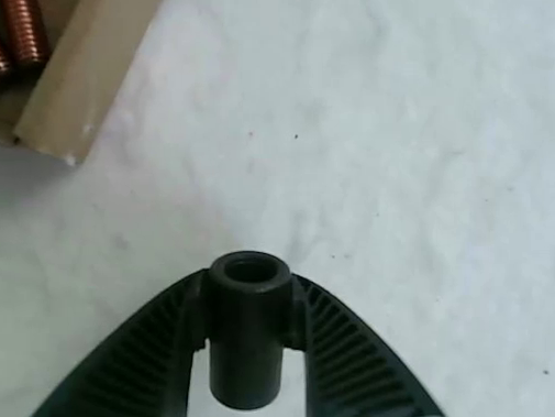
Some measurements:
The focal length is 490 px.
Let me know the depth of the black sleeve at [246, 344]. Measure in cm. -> 12.1 cm
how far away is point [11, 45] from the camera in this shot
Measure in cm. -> 14.8 cm
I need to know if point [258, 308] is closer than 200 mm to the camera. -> yes
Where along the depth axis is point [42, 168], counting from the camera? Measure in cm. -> 15.2 cm
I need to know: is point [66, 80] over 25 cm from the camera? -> no
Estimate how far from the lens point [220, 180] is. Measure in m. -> 0.158 m
